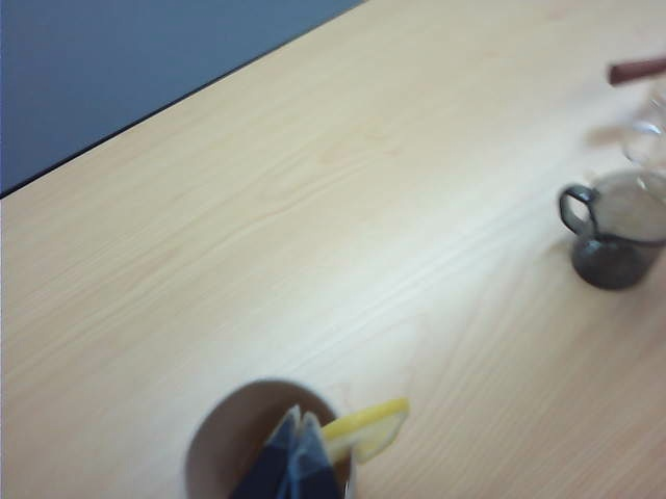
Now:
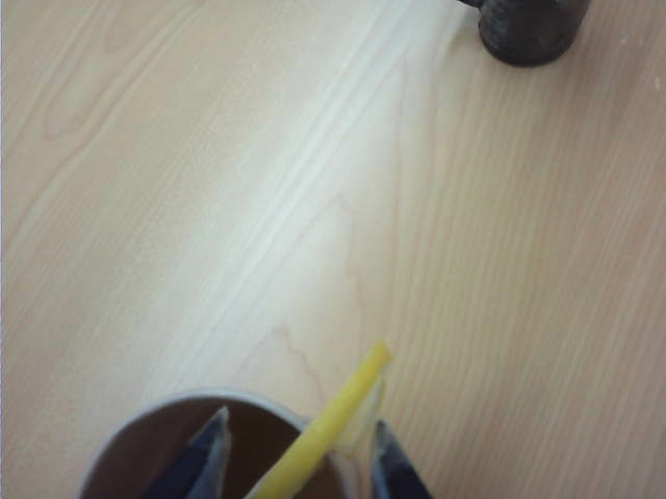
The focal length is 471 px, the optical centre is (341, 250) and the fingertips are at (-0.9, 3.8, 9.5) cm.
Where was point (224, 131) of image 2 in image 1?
[366, 241]
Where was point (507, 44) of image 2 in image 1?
[585, 266]
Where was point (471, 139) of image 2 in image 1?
[534, 318]
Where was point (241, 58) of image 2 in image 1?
[399, 199]
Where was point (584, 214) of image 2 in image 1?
[594, 407]
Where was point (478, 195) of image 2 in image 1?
[521, 358]
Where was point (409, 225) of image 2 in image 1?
[463, 356]
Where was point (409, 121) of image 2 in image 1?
[495, 287]
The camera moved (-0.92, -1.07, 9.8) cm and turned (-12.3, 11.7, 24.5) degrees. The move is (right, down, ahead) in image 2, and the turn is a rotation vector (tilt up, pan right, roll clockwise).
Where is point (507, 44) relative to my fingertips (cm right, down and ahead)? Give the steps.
Match in image 1: (585, 266)
Lens distortion: small
With the camera's turn undone = (585, 266) rotated by (12.3, -11.7, -24.5) degrees = (447, 90)
Parallax in x = 447 - 507 = -60 px
Pixels from centre = 447 - 341 = 106 px
Depth = (focal length × move right - pixels from centre × move ahead) / parallax = (471 × (-0.92) - 106 × 9.8) / (-60) = (-433.32 - 1038.8) / (-60) = -1472.12 / (-60) = 24.5 cm
Right of the camera = (x - centre x) × depth / focal length = (507 - 341) × 24.5 / 471 = 8.6 cm
Down from the camera = (y - centre y) × depth / focal length = (44 - 250) × 24.5 / 471 = -10.7 cm
Offset = (right, down, depth) - fingertips = (8.6, -10.7, 24.5) - (-0.9, 3.8, 9.5) = (9.5, -14.5, 15.0) cm
Between the fingers? no
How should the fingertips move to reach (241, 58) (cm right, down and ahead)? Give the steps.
Match in image 1: (399, 199)
Lens distortion: small
With the camera's turn undone = (399, 199) rotated by (12.3, -11.7, -24.5) degrees = (255, 95)
Parallax in y = 95 - 58 = 37 px
Pixels from centre = 95 - 250 = -155 px
Depth = (focal length × move down - pixels from centre × move ahead) / parallax = (471 × (-1.07) - (-155) × 9.8) / 37 = (-503.97 - (-1519)) / 37 = 1015.03 / 37 = 27.4 cm
Right of the camera = (x - centre x) × depth / focal length = (241 - 341) × 27.4 / 471 = -5.8 cm
Down from the camera = (y - centre y) × depth / focal length = (58 - 250) × 27.4 / 471 = -11.2 cm
Offset = (right, down, depth) - fingertips = (-5.8, -11.2, 27.4) - (-0.9, 3.8, 9.5) = (-4.9, -15.0, 17.9) cm
Between the fingers? no
